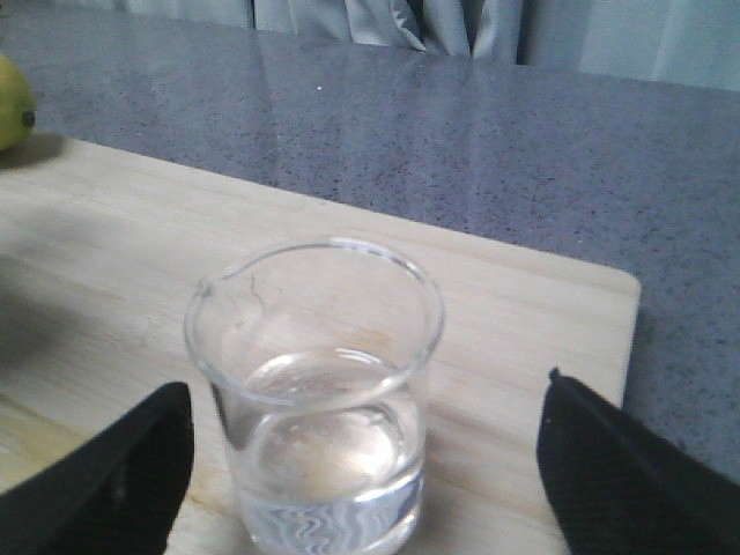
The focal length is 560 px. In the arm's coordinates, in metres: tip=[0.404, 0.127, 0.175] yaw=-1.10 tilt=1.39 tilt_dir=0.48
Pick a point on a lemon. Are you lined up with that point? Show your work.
Lemon: at (16, 97)
Going straight down, the gripper lands at: (379, 477)
Error right in the picture ≈ -0.176 m
Error up in the picture ≈ 0.205 m
Picture right, in the arm's axes = (cos(yaw), sin(yaw)) = (cos(-1.10), sin(-1.10)) = (0.454, -0.891)
Picture up, in the arm's axes = (-sin(yaw), cos(yaw)) = (0.891, 0.454)
Move = error right × picture right + error up × picture up = -0.176 × (0.454, -0.891) + 0.205 × (0.891, 0.454) = (0.103, 0.250) m
New position = tip + move = (0.404, 0.127) + (0.103, 0.250) = (0.507, 0.377) m
Distance to move = √(0.103² + 0.250²) = 0.270 m
Lined up (within 0.02 m)? 0.270 ≥ 0.02, so no
